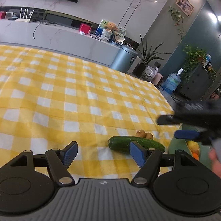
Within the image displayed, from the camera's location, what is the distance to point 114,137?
0.785ft

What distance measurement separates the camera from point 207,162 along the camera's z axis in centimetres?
30.1

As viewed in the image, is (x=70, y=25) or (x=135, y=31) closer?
(x=70, y=25)

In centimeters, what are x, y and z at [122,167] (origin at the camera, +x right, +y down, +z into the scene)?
(2.3, 10.8, 22.6)

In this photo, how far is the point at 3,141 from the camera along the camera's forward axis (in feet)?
0.470

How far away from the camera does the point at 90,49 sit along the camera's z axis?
4.950ft

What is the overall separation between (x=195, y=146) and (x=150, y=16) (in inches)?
79.59

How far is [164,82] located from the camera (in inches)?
93.12

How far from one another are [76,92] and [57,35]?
1378mm

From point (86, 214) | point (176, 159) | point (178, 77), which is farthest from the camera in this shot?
point (178, 77)

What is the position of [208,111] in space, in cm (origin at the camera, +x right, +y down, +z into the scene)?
(10.9, 0.1, 11.0)

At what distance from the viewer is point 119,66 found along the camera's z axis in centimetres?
157.6

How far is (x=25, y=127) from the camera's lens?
180 mm

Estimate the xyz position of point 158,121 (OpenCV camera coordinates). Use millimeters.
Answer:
(78, 18, 195)

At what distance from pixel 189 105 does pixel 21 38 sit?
172.8cm

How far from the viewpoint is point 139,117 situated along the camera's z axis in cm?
38.1

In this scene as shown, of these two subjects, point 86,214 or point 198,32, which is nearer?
point 86,214

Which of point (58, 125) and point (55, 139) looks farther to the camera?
point (58, 125)

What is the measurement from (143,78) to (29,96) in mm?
2077

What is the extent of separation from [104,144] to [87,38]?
5.000 ft

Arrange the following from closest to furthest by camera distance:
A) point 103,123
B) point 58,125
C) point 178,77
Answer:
point 58,125 → point 103,123 → point 178,77

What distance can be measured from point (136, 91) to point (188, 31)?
2.388m

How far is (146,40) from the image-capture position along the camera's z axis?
1.831 meters
